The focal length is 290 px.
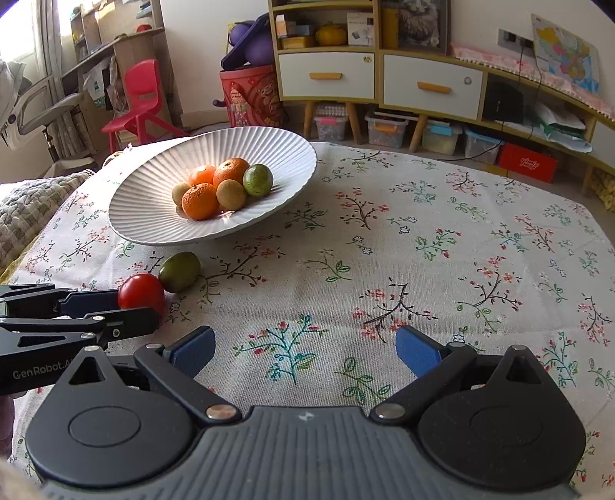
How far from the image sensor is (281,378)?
0.153 m

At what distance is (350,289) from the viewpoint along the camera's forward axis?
7.66 inches

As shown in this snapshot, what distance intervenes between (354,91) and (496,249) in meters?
0.923

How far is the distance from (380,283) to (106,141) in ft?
7.127

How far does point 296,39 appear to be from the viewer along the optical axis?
2.723 feet

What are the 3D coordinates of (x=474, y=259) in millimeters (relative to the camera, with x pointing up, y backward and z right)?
(1, -209, 141)

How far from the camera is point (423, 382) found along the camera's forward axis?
0.066 meters

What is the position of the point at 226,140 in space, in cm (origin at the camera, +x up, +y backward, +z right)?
(14.6, -31.7, -9.6)

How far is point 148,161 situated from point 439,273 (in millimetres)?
328

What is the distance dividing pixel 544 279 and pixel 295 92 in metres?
1.059

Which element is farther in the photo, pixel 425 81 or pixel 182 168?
pixel 425 81

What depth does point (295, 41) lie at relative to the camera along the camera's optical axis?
835 mm

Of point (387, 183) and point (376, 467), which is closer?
point (376, 467)

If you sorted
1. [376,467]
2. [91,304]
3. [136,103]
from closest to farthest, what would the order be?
[376,467]
[91,304]
[136,103]

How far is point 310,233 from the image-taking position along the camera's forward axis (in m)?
0.238

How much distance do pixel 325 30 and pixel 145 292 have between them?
1.164 metres

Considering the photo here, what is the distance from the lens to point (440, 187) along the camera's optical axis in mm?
286

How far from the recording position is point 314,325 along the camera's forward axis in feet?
0.576

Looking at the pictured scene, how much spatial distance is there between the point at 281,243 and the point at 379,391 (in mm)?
138

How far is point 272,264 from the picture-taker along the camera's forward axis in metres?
0.215

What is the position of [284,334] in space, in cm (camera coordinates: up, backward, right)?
(-4.5, -17.4, -1.3)

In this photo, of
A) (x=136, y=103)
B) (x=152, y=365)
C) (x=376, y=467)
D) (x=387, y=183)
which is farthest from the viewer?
(x=136, y=103)

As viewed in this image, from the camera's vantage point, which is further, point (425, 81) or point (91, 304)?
point (425, 81)
